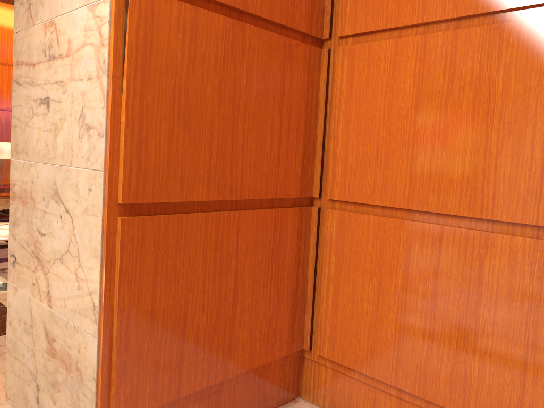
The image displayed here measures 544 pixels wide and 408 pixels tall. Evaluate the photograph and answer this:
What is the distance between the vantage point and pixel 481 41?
72.6 inches

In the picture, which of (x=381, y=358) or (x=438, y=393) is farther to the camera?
(x=381, y=358)

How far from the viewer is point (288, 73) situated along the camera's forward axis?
7.25ft

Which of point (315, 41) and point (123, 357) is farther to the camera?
point (315, 41)

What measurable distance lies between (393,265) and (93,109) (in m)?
1.41

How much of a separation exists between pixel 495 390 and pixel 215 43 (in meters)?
1.74

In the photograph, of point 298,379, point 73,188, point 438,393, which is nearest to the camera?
point 73,188

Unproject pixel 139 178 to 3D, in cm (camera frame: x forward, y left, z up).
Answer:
(169, 47, 2)

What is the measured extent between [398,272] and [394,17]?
114cm

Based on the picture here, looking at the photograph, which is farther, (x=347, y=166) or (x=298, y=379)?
(x=298, y=379)

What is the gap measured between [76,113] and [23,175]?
1.96ft

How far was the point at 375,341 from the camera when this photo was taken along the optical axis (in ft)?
7.13

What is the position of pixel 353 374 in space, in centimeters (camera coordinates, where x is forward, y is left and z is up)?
(228, -39, -92)

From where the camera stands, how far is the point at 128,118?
1635 mm

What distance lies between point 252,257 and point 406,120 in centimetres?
92

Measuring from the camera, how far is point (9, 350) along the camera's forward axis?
230 centimetres

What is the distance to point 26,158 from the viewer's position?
2135 mm

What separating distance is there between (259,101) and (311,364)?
139 centimetres

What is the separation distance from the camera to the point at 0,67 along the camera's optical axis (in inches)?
331

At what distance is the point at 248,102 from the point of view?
204 cm

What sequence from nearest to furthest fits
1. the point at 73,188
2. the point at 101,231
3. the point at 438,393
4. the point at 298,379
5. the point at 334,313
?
the point at 101,231 < the point at 73,188 < the point at 438,393 < the point at 334,313 < the point at 298,379

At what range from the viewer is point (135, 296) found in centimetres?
171

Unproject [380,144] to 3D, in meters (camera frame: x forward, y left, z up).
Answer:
(2.15, -0.50, 0.19)
